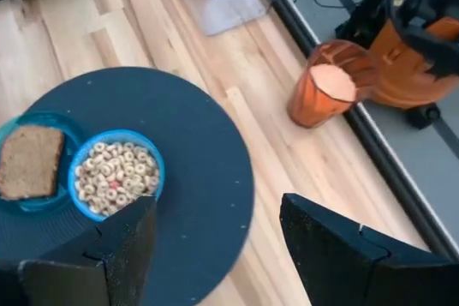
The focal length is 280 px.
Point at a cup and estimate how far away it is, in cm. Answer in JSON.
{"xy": [322, 97], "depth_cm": 34.3}
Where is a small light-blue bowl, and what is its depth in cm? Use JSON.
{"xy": [122, 135], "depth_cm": 37.0}
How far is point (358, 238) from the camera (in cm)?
6.8
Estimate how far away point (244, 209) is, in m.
0.396
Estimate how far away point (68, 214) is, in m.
0.387
